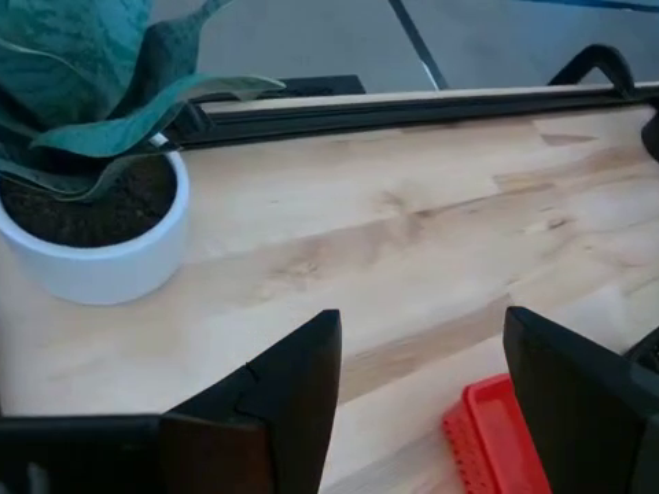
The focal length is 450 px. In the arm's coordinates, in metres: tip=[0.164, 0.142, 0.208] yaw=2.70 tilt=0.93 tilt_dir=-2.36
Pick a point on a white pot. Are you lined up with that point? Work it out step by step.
White pot: pixel (107, 275)
Where the gripper would land if it went straight down: (257, 433)
Offset right in the image ≈ -0.100 m
Offset up in the image ≈ 0.072 m
Image right, in the arm's axes = (cos(yaw), sin(yaw)) = (cos(2.70), sin(2.70)) = (-0.904, 0.427)
Image up, in the arm's axes = (-sin(yaw), cos(yaw)) = (-0.427, -0.904)
Move = offset right × image right + offset up × image up = -0.100 × (-0.904, 0.427) + 0.072 × (-0.427, -0.904) = (0.060, -0.108) m
Target = tip + move = (0.164, 0.142) + (0.060, -0.108) = (0.224, 0.034) m
Length of the move = √(0.060² + (-0.108)²) = 0.124 m
Lined up (within 0.02 m)? 0.124 ≥ 0.02, so no
